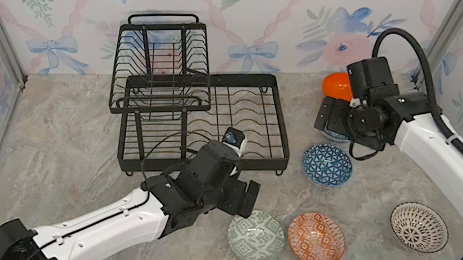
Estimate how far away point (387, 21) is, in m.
1.114
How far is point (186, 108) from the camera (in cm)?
83.5
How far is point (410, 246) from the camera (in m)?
0.897
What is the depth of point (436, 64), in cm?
116.1
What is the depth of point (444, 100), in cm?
115.6
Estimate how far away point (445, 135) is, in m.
0.554
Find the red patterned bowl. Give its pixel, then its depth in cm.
(316, 241), 90.4 cm
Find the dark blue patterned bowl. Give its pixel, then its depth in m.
(326, 166), 1.022 m
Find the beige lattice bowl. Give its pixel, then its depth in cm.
(412, 223), 92.4 cm
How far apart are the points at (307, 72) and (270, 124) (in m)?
0.227
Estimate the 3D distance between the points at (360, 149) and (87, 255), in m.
0.802
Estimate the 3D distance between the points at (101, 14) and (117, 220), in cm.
71.6
